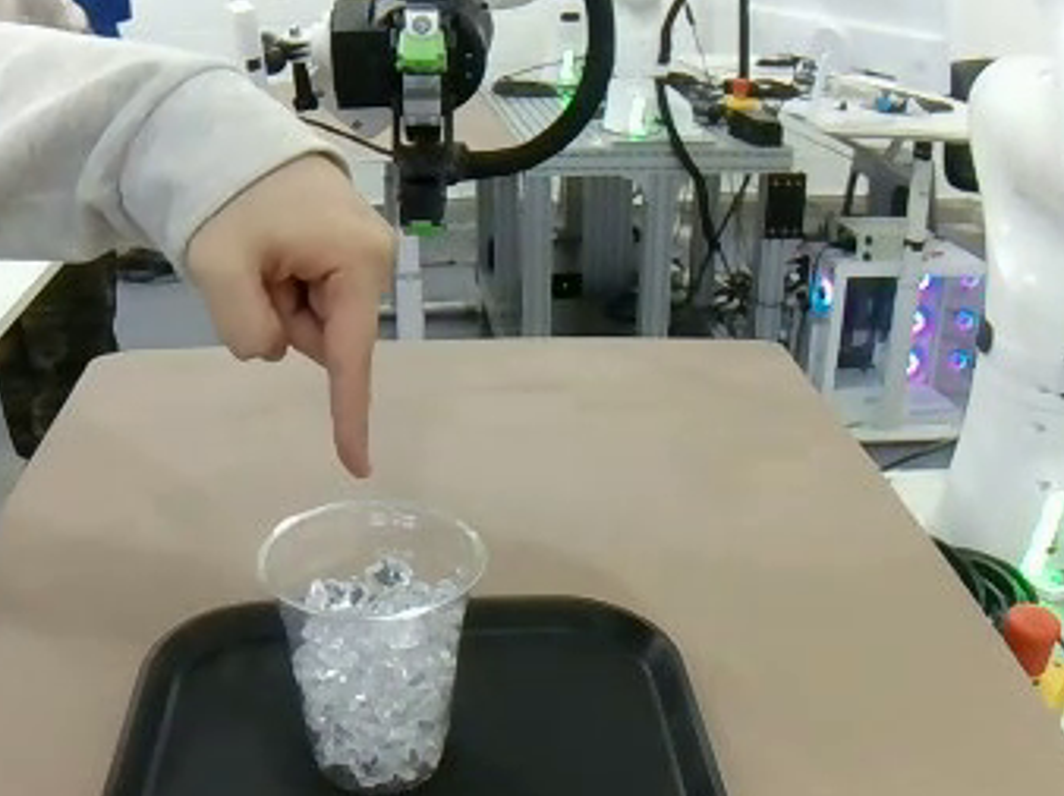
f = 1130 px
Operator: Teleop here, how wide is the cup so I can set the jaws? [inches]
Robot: 2.8 inches.
